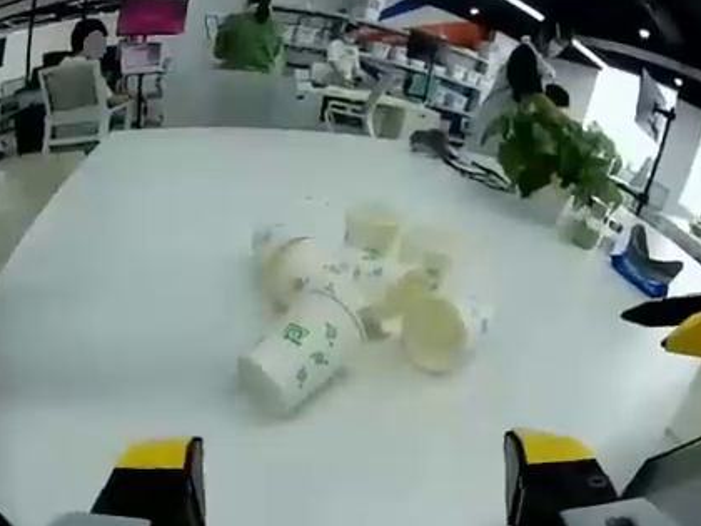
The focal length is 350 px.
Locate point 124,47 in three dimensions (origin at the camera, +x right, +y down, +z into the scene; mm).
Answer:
(-1781, -1719, 1979)

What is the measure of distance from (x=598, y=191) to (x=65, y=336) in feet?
3.248

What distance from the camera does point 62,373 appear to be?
0.723 feet

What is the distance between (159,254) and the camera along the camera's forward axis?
0.392 meters

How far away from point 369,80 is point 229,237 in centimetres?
443.0

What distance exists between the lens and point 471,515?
0.198 m

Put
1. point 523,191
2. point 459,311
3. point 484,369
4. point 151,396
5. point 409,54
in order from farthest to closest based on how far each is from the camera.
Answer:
point 409,54 > point 523,191 > point 484,369 > point 459,311 > point 151,396

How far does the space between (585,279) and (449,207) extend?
12.48 inches

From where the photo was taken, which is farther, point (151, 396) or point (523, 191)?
point (523, 191)

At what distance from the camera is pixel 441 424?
26.8 centimetres

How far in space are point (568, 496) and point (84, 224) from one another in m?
0.583

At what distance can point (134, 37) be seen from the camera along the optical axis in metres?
1.996

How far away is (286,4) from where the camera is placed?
3947mm

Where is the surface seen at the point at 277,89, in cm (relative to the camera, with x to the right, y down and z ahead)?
(-24.0, -57.7, 105.8)

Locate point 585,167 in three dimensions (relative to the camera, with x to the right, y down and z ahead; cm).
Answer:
(54.9, -22.8, 67.7)

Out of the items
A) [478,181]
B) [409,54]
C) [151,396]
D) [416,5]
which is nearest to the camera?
[151,396]

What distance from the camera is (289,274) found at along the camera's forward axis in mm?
320

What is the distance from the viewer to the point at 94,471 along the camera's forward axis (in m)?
0.165

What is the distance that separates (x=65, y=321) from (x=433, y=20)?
5.953 m

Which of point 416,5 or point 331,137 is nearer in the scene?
point 331,137

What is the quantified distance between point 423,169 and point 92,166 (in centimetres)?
83.4

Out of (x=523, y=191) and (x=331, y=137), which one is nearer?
(x=523, y=191)

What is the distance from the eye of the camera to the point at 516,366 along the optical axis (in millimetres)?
345
